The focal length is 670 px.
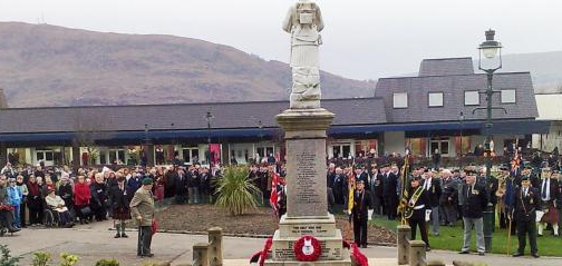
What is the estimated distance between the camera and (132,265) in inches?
594

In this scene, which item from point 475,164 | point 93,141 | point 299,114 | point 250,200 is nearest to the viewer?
point 299,114

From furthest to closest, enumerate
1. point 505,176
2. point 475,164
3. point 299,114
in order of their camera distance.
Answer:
point 475,164, point 505,176, point 299,114

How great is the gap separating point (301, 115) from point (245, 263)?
150 inches

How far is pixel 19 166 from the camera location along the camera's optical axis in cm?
4536

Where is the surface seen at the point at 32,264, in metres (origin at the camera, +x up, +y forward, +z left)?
(-2.66, 13.71, 5.02)

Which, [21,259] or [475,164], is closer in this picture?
[21,259]

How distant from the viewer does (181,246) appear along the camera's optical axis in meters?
18.0

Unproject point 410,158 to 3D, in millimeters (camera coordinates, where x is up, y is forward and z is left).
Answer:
(-1548, 40362, -7844)

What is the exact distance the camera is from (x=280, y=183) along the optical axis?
831 inches

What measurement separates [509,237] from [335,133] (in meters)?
35.6

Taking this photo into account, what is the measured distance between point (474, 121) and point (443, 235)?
115ft

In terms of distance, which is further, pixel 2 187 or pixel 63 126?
pixel 63 126

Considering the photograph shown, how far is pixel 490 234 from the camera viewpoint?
1639 cm

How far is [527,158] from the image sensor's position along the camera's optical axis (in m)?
41.8

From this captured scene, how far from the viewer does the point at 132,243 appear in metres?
18.4

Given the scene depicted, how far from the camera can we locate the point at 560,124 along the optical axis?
183 feet

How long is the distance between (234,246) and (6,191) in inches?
292

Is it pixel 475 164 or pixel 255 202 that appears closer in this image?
pixel 255 202

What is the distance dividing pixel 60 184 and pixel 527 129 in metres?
36.9

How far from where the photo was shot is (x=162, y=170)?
29.7 metres

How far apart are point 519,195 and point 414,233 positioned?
2.86 m

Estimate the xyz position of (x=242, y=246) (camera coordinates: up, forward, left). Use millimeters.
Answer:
(-2986, 17658, 1009)
